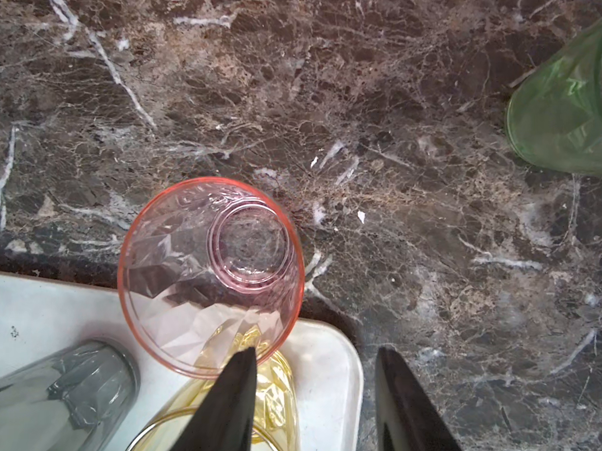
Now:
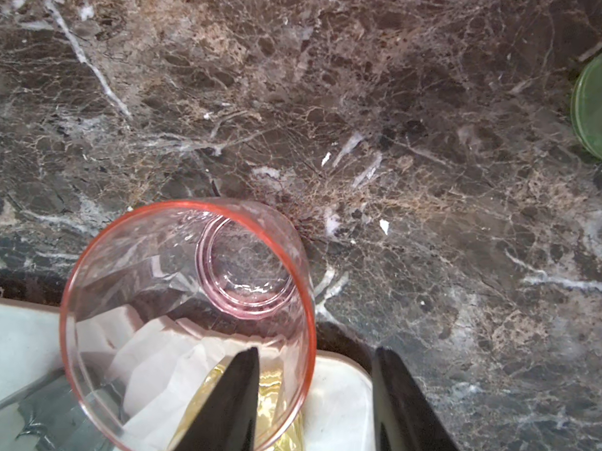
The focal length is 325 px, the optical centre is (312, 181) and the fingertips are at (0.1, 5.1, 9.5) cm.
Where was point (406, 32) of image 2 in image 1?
[376, 63]
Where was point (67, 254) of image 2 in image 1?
[96, 241]
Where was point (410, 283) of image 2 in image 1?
[382, 263]
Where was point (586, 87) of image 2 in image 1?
[513, 106]
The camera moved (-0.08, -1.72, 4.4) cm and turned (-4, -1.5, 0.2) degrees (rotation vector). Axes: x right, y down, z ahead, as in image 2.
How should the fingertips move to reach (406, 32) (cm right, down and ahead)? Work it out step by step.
In image 1: (376, 63)
Lens distortion: small
Without the rotation = (376, 63) rotated by (4, 1.5, -0.2) degrees = (386, 36)
Disparity in x = 386 - 406 = -20 px
Pixels from centre = 386 - 312 = 74 px
Depth = (focal length * move right - pixels from centre * move ahead) / disparity = (325 * (-0.08) - 74 * 4.4) / (-20) = (-26 - 325.6) / (-20) = -351.6 / (-20) = 17.6 cm
Right of the camera ≈ 5.1 cm
Down from the camera ≈ -7.6 cm
Offset = (right, down, depth) - fingertips = (5.1, -7.6, 17.6) - (0.1, 5.1, 9.5) = (5.0, -12.7, 8.1) cm
Between the fingers? no
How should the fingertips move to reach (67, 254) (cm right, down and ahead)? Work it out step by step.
In image 1: (96, 241)
Lens distortion: small
Without the rotation = (96, 241) rotated by (4, 1.5, -0.2) degrees = (110, 218)
Disparity in x = 110 - 67 = 43 px
Pixels from centre = 110 - 312 = -202 px
Depth = (focal length * move right - pixels from centre * move ahead) / disparity = (325 * (-0.08) - (-202) * 4.4) / 43 = (-26 - (-888.8)) / 43 = 862.8 / 43 = 20.1 cm
Right of the camera ≈ -15.2 cm
Down from the camera ≈ 4.2 cm
Offset = (right, down, depth) - fingertips = (-15.2, 4.2, 20.1) - (0.1, 5.1, 9.5) = (-15.3, -0.9, 10.6) cm
Between the fingers? no
